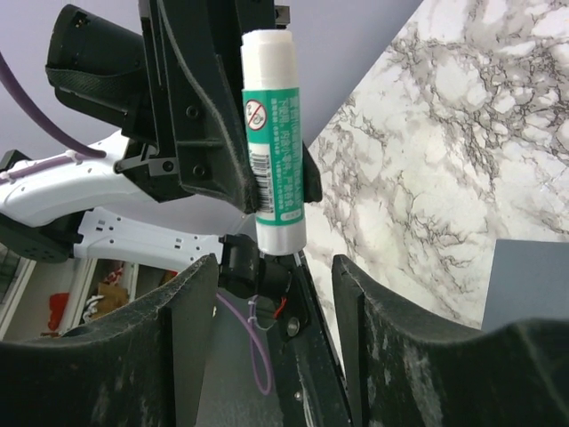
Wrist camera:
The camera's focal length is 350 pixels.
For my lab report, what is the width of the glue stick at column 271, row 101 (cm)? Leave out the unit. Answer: 1.8
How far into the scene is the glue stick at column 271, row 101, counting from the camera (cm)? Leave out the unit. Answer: 11.0
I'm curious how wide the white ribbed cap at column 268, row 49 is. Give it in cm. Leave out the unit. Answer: 1.7
